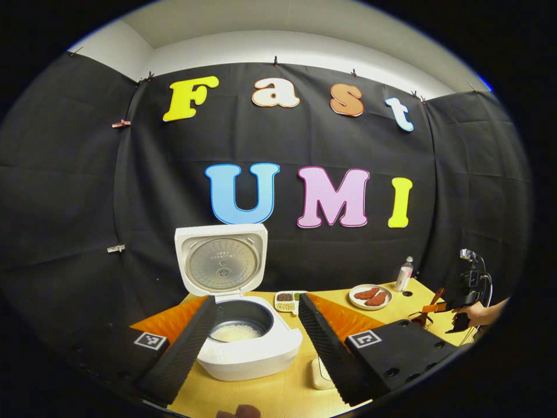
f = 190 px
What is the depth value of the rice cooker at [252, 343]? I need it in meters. I'd say 0.262 m.
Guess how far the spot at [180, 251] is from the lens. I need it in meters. Approximately 0.392 m.
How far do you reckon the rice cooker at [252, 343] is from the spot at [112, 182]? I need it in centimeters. Straight line: 97.5 cm.
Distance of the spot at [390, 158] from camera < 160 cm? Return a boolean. True
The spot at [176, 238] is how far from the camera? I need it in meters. It's about 0.378 m away.
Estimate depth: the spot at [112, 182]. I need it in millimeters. The camera is 641 mm from the spot at [112, 182].
